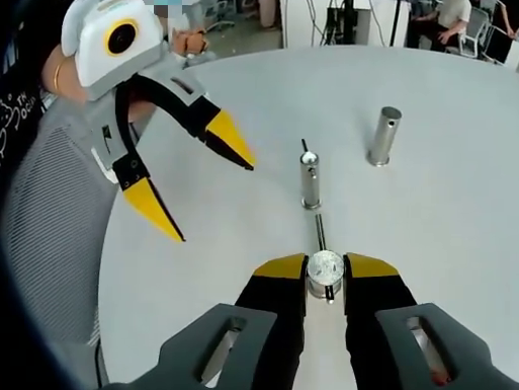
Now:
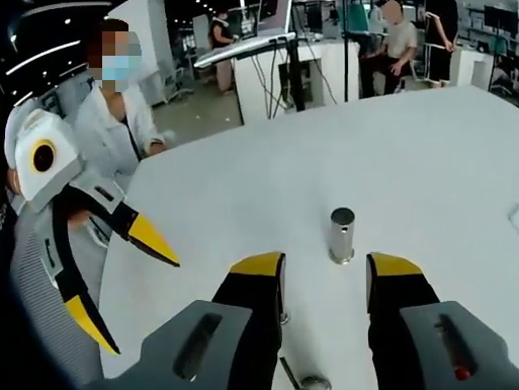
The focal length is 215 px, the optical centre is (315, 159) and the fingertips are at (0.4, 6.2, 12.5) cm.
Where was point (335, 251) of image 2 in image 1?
[373, 151]
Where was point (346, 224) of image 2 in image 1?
[393, 118]
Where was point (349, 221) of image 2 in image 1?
[396, 116]
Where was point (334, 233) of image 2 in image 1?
[379, 129]
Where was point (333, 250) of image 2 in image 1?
[371, 150]
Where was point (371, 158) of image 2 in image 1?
[414, 93]
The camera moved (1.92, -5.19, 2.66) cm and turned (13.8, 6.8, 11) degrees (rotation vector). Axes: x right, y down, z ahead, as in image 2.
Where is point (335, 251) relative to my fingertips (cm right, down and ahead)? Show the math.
Match in image 1: (373, 151)
Lens distortion: too large to triangulate
Estimated depth ≈ 19.2 cm
Right of the camera ≈ 1.9 cm
Down from the camera ≈ 8.8 cm
Offset = (right, down, depth) - fingertips = (1.9, 8.8, 19.2) - (0.4, 6.2, 12.5) = (1.5, 2.6, 6.7) cm
Would closing now pinch that exact spot? no
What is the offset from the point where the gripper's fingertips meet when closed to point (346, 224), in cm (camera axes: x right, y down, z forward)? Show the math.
Match in image 1: (393, 118)
Lens distortion: too large to triangulate
Estimated depth ≈ 16.3 cm
Right of the camera ≈ 2.5 cm
Down from the camera ≈ 5.1 cm
Offset = (right, down, depth) - fingertips = (2.5, 5.1, 16.3) - (0.4, 6.2, 12.5) = (2.1, -1.1, 3.8) cm
Would closing now pinch that exact spot? no
